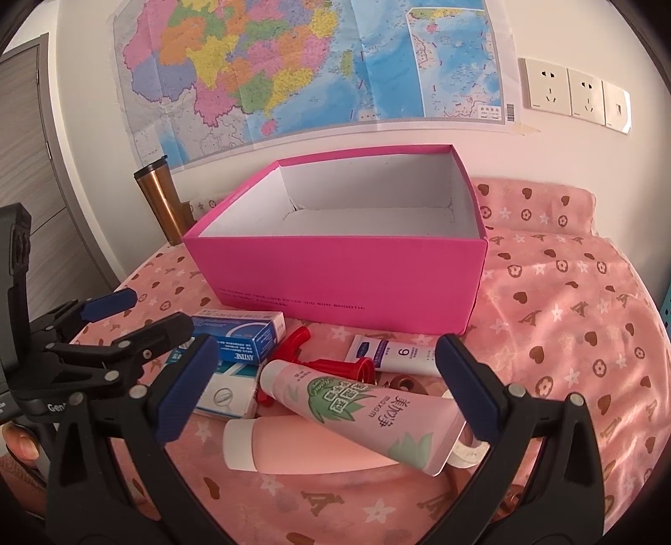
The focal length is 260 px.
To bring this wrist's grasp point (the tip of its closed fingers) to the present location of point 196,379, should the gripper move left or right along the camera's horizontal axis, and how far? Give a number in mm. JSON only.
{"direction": "left", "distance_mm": 47}

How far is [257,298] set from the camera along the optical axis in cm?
27.4

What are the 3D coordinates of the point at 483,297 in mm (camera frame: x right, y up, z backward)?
(165, -36, -233)

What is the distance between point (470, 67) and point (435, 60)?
0.06 metres

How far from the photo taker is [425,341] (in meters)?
0.22

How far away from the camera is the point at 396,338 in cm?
22.8

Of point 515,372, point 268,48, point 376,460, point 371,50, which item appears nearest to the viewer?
point 376,460

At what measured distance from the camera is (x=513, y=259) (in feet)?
0.86

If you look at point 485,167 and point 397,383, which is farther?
point 485,167

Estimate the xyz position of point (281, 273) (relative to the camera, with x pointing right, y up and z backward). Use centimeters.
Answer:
(-4.0, -0.8, -23.0)

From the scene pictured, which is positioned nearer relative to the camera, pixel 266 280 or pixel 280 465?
pixel 280 465

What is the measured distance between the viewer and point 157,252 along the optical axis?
0.51m

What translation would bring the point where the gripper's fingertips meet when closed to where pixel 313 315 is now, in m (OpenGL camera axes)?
(-0.013, -0.015, -0.128)

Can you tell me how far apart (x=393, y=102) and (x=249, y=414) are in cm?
43.4

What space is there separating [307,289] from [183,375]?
0.17 meters

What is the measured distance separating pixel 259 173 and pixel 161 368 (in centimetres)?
31.2

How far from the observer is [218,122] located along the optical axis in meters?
0.45

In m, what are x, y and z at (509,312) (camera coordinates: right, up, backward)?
(0.186, -0.049, -0.209)

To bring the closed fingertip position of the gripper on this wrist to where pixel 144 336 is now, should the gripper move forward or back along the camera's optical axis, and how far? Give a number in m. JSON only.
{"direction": "back", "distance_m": 0.021}

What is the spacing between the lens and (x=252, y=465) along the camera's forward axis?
0.13m

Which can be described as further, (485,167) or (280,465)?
(485,167)

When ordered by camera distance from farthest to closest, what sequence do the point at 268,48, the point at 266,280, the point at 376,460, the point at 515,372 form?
the point at 268,48 → the point at 266,280 → the point at 515,372 → the point at 376,460

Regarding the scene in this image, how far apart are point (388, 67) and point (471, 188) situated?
24.7 centimetres

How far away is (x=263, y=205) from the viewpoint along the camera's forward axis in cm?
40.3

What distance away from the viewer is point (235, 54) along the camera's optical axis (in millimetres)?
346

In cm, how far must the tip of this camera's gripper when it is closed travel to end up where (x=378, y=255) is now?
7.6

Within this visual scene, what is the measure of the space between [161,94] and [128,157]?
0.31 meters
